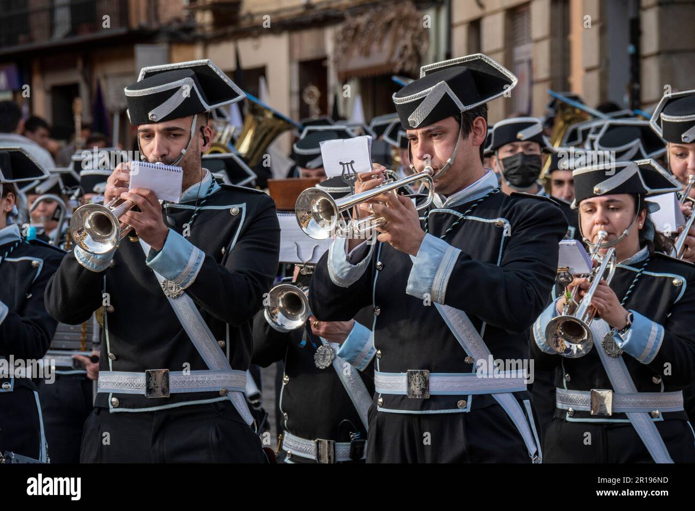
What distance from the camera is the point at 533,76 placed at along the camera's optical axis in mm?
19469

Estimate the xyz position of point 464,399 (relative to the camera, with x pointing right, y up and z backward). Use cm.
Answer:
(42, -51, -472)

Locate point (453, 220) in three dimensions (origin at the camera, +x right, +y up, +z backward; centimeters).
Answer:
(39, 13, -490)

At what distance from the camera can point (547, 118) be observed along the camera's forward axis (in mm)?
13062

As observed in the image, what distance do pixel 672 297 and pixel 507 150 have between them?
115 inches

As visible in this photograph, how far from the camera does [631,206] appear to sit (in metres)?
6.07

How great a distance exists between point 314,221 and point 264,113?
23.4ft

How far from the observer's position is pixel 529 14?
1995 centimetres

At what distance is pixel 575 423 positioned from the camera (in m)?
6.07

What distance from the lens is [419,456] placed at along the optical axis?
4.75 meters

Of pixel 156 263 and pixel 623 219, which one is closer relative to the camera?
pixel 156 263

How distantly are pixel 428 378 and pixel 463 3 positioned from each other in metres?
18.1

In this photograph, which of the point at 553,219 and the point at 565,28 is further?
the point at 565,28

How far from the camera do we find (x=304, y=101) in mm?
27844

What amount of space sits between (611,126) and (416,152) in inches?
202

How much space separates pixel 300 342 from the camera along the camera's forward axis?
683cm

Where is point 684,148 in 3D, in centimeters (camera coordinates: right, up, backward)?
(191, 60, -750)

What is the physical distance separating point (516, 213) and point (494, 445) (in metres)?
0.85

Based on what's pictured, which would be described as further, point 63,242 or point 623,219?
point 63,242

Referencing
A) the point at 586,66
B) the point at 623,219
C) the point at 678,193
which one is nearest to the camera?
the point at 623,219

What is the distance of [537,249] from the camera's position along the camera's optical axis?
15.7ft

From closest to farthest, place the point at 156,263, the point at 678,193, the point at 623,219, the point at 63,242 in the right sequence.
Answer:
the point at 156,263 < the point at 623,219 < the point at 678,193 < the point at 63,242

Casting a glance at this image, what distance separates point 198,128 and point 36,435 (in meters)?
1.74
